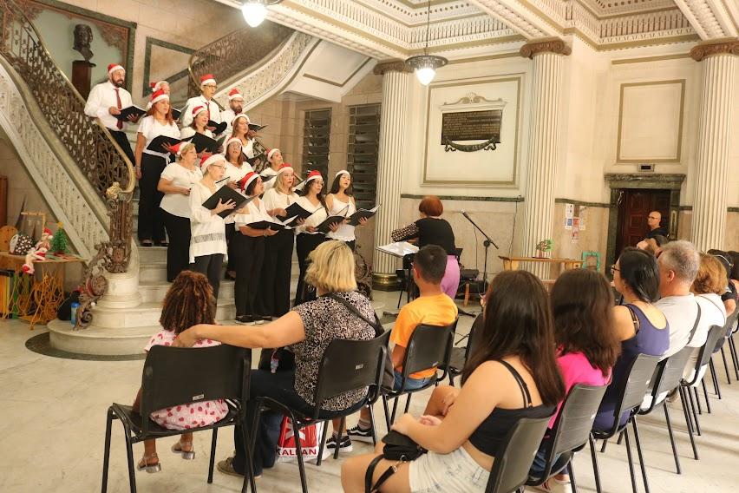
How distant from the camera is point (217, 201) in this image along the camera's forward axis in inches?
201

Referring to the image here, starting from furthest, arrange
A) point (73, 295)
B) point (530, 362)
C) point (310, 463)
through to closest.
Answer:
point (73, 295) → point (310, 463) → point (530, 362)

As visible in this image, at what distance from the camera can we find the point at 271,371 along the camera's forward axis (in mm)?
3041

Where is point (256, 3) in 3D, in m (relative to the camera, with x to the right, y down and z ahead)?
(-1.09, -2.33, 6.09)

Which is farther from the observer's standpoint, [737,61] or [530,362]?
[737,61]

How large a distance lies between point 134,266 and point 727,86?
7889mm

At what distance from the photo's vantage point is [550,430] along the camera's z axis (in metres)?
2.37

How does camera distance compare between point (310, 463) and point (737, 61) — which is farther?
point (737, 61)

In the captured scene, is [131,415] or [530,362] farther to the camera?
[131,415]

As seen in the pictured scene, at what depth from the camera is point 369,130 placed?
11.6 m

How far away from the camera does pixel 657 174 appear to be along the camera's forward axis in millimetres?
9391

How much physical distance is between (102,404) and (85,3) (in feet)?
25.1

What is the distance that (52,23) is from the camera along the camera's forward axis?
9219 millimetres

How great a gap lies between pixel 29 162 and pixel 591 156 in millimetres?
7762

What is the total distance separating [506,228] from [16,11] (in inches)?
281

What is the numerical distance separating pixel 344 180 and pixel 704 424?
13.0ft

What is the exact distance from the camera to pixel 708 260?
13.4 ft

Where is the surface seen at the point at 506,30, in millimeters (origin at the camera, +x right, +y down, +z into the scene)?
(2087, -3271, 9633)

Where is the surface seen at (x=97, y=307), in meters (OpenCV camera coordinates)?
(-2.31, 0.52, 5.39)

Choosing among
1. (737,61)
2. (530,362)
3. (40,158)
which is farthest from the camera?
(737,61)

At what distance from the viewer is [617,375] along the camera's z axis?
9.48 ft

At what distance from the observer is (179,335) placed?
2611 mm

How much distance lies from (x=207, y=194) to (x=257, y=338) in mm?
3216
